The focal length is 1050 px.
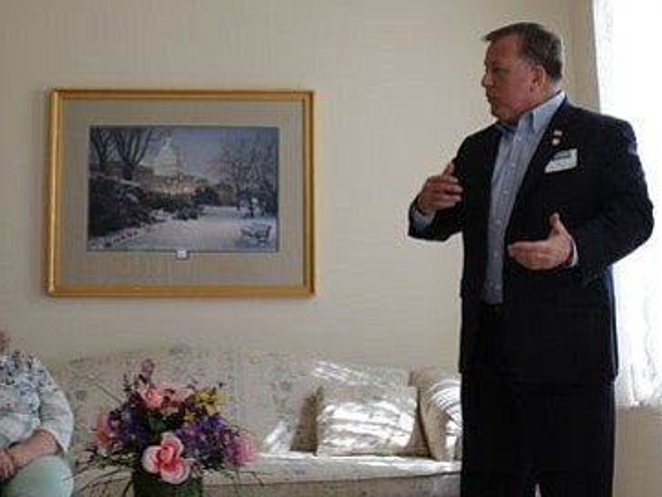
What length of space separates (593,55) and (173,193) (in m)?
1.91

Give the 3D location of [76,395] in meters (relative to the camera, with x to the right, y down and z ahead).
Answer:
(-1.02, 0.59, 4.18)

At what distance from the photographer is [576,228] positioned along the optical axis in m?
2.56

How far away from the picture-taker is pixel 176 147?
456cm

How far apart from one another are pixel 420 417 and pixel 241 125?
149 centimetres

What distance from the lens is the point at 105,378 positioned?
13.9ft

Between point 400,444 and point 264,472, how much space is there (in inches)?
23.9

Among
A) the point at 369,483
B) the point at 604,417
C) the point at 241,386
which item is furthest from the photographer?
the point at 241,386

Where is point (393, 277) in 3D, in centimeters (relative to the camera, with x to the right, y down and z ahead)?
(27, 13, 466)

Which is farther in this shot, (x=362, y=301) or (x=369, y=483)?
(x=362, y=301)

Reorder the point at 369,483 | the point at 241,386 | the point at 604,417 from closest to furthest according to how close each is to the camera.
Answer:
the point at 604,417 → the point at 369,483 → the point at 241,386

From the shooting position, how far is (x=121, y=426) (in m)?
2.53

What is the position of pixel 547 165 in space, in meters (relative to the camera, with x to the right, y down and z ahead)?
(0.53, -0.20, 2.64)

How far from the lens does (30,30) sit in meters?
4.59

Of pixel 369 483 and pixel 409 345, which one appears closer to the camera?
pixel 369 483

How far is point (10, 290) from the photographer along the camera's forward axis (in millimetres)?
4496

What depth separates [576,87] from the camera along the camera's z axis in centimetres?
482

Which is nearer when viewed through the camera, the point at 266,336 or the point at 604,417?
the point at 604,417

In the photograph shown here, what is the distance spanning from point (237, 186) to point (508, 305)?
2.19 meters

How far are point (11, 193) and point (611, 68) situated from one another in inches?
101

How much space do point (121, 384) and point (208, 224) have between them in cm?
80

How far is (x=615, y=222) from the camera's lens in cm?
251

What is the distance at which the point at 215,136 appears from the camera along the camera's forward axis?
4582 millimetres
